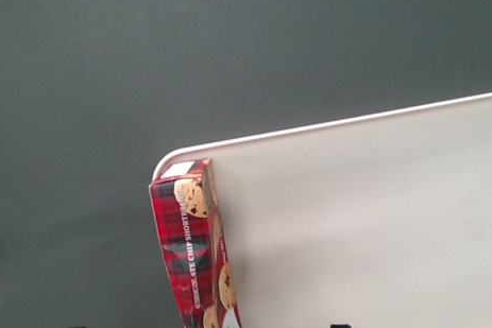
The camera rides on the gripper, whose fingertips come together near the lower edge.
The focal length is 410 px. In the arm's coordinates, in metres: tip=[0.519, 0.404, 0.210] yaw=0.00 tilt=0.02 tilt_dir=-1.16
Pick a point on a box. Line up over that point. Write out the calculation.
Box: at (201, 306)
Going straight down, the gripper lands at: (214, 261)
Offset right in the image ~ -0.008 m
Offset up in the image ~ -0.025 m
Image right, in the arm's axes = (cos(yaw), sin(yaw)) = (cos(0.00), sin(0.00)) = (1.000, 0.000)
Image up, in the arm's axes = (-sin(yaw), cos(yaw)) = (0.000, 1.000)
Move = offset right * image right + offset up * image up = -0.008 * (1.000, 0.000) + (-0.025) * (0.000, 1.000) = (-0.008, -0.025) m
Goal = tip + move = (0.519, 0.404) + (-0.008, -0.025) = (0.511, 0.379) m
Distance to move = sqrt((-0.008)**2 + (-0.025)**2) = 0.026 m
Lined up before moving (within 0.02 m)? 0.026 >= 0.02, so no
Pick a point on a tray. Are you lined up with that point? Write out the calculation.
Tray: at (403, 244)
Going straight down, the gripper lands at: (214, 261)
Offset right in the image ~ 0.155 m
Offset up in the image ~ -0.025 m, after correcting for the viewing angle (in raw pixels, the point is above the landing spot)
Image right, in the arm's axes = (cos(yaw), sin(yaw)) = (cos(0.00), sin(0.00)) = (1.000, 0.000)
Image up, in the arm's axes = (-sin(yaw), cos(yaw)) = (0.000, 1.000)
Move = offset right * image right + offset up * image up = 0.155 * (1.000, 0.000) + (-0.025) * (0.000, 1.000) = (0.155, -0.025) m
Goal = tip + move = (0.519, 0.404) + (0.155, -0.025) = (0.674, 0.379) m
Distance to move = sqrt(0.155**2 + (-0.025)**2) = 0.157 m
Lined up (within 0.02 m)? 0.157 >= 0.02, so no
